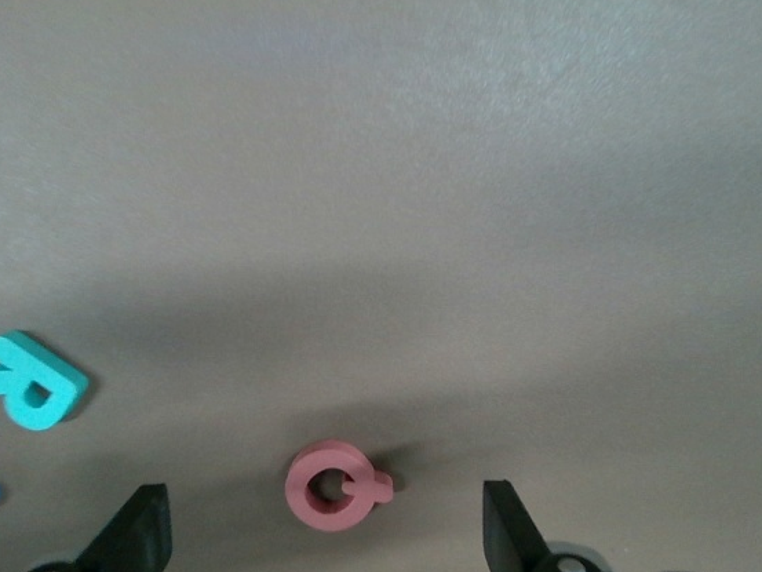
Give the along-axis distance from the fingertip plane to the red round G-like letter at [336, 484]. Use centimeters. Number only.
3.5
